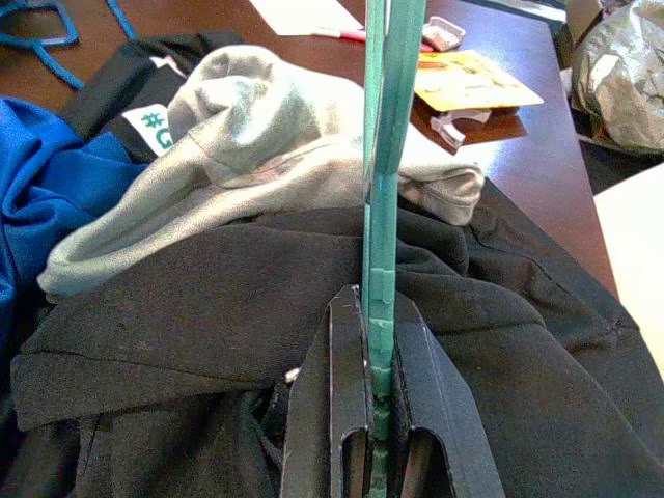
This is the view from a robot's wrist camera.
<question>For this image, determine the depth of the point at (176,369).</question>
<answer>12.4 centimetres.</answer>
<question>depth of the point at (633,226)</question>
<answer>45.6 centimetres.</answer>
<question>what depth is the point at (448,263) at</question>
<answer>20.9 centimetres.</answer>
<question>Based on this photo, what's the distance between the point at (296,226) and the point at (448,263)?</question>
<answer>8.6 centimetres.</answer>
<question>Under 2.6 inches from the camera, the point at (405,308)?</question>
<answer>No.</answer>
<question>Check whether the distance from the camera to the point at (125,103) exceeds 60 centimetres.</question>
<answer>No.</answer>
